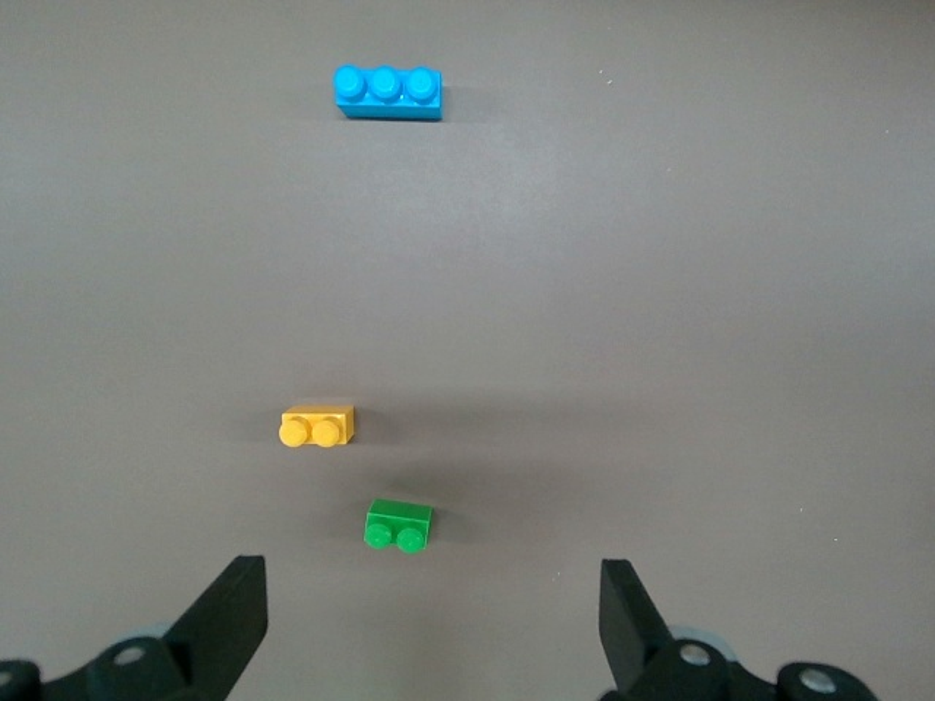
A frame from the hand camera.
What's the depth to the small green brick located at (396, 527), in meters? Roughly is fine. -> The small green brick located at (396, 527) has a depth from the camera of 0.55 meters.
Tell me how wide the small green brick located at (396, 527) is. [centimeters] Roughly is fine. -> The span of the small green brick located at (396, 527) from edge to edge is 6 centimeters.
